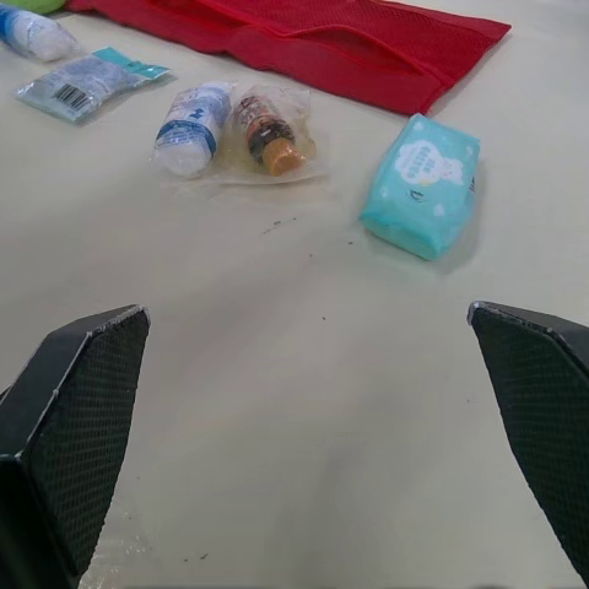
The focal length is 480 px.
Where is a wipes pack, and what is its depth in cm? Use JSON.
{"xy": [423, 185], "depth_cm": 22.0}
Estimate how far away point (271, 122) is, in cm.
26.6
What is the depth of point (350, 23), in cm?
38.5
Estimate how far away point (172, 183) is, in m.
0.268
